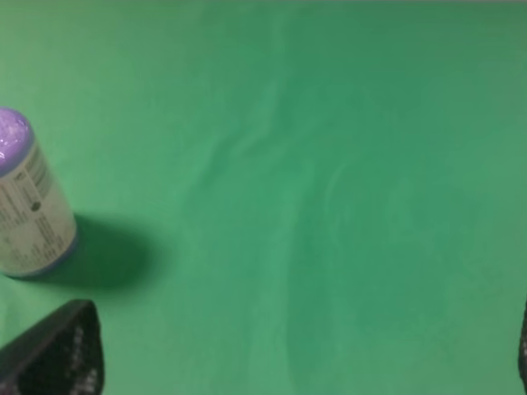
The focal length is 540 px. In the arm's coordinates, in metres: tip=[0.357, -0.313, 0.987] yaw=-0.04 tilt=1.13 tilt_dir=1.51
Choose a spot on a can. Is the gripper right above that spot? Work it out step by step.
Can: at (27, 201)
Spot straight below the gripper: below the picture
Error right in the picture ≈ -0.159 m
Error up in the picture ≈ 0.166 m
Picture right, in the arm's axes = (cos(yaw), sin(yaw)) = (cos(-0.04), sin(-0.04)) = (0.999, -0.040)
Picture up, in the arm's axes = (-sin(yaw), cos(yaw)) = (0.040, 0.999)
Move = error right × picture right + error up × picture up = -0.159 × (0.999, -0.040) + 0.166 × (0.040, 0.999) = (-0.152, 0.172) m
Goal = tip + move = (0.357, -0.313) + (-0.152, 0.172) = (0.205, -0.141) m
Length of the move = √((-0.152)² + 0.172²) = 0.230 m
Lined up (within 0.02 m)? 0.230 ≥ 0.02, so no
